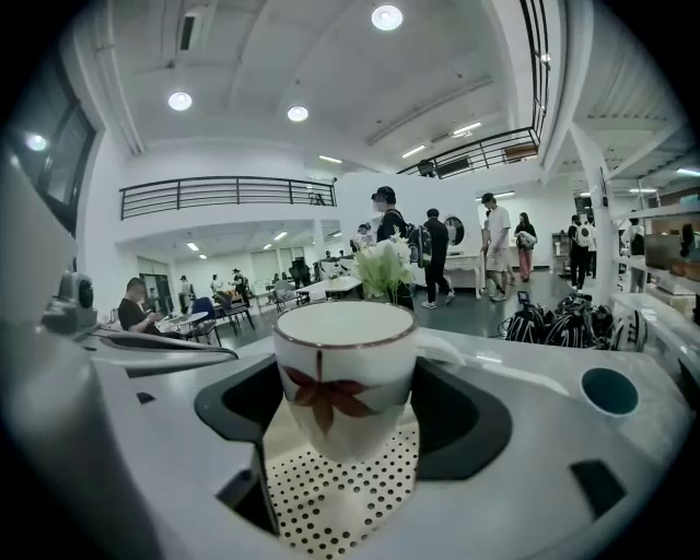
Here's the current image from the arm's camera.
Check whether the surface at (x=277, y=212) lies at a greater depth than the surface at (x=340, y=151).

Nope.

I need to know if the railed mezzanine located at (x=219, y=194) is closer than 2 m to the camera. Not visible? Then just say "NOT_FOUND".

Nope.

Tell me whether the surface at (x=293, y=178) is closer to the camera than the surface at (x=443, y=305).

Nope.

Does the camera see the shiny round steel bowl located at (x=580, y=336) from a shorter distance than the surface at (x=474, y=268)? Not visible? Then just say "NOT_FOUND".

NOT_FOUND

